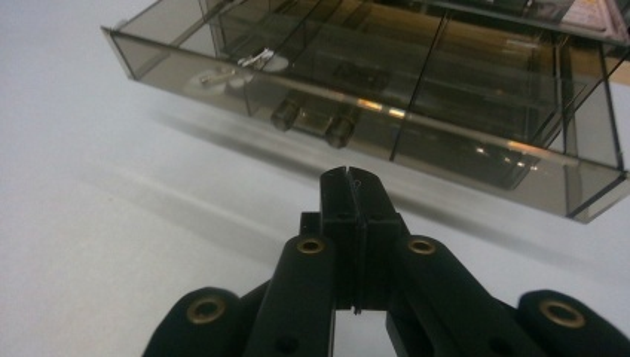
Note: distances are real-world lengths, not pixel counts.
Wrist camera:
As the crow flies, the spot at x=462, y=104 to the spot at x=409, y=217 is 0.08 metres.
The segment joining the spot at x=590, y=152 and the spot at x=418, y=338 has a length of 0.12 metres.
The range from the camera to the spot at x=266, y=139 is 0.24 metres.
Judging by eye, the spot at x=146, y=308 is 0.16 metres from the camera.
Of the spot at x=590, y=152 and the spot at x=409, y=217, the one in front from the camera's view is the spot at x=590, y=152.
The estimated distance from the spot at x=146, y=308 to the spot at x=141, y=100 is 0.18 metres.
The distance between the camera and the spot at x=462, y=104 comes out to 0.19 metres.
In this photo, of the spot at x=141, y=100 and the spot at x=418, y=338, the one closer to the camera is the spot at x=418, y=338.
